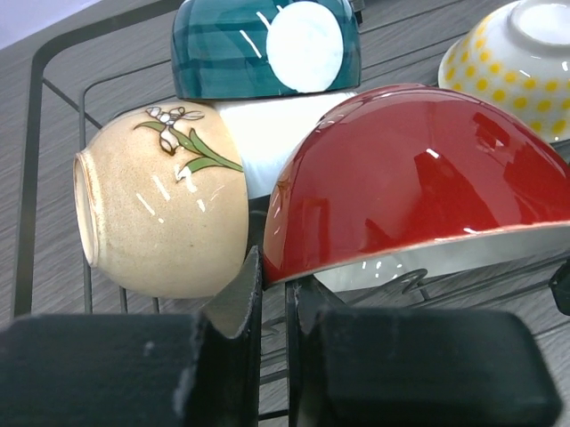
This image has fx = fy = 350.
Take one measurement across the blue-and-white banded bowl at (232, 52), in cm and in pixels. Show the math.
Physical span ≈ 10.5 cm
Opposite edges: (171, 50), (360, 50)
Span in the image = 360 - 171 = 189 px
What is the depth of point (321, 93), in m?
0.185
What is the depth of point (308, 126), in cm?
17.7
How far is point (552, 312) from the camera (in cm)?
21.9
